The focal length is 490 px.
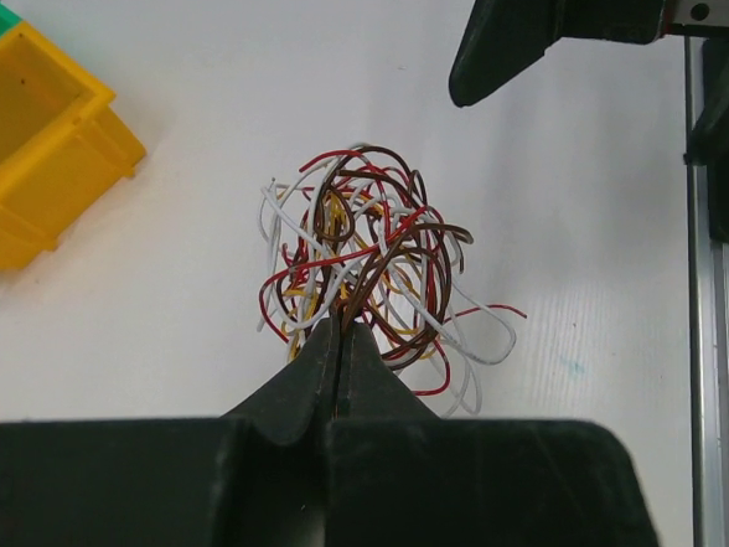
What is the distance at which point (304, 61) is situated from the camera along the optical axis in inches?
18.04

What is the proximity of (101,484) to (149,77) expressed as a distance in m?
0.518

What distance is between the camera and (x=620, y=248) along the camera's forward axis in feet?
1.196

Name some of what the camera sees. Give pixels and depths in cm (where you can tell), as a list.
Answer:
- smooth white table (189, 72): 46.6 cm
- cables (367, 251)

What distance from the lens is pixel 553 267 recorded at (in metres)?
0.364

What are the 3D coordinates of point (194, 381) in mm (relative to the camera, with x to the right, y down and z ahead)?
(-126, 79, 355)

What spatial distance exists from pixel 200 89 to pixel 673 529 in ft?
1.658

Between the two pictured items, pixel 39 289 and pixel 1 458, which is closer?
pixel 1 458

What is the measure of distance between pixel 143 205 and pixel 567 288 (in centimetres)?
35.2

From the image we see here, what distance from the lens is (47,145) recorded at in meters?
0.351

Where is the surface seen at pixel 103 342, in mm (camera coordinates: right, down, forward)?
(-202, 54, 373)

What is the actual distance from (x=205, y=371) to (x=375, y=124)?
248 millimetres

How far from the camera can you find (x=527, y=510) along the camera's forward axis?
0.030 meters

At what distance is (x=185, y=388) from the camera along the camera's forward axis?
1.162 feet

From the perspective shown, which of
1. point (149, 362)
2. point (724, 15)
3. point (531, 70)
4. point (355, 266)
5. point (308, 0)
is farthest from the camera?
point (308, 0)

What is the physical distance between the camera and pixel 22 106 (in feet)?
1.378

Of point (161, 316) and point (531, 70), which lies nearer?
point (161, 316)

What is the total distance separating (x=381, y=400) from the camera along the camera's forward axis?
0.085 m
